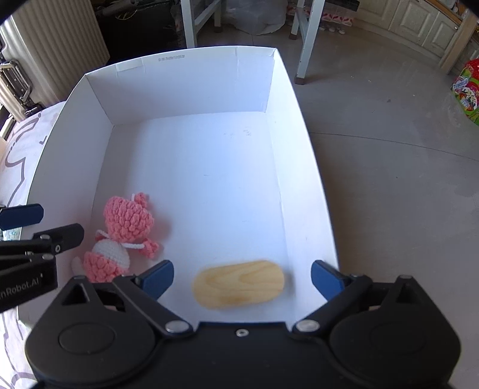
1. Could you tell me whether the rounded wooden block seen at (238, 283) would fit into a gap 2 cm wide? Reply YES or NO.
NO
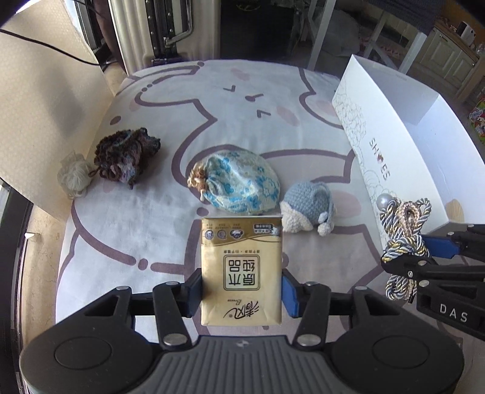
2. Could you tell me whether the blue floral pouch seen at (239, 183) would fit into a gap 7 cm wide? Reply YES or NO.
NO
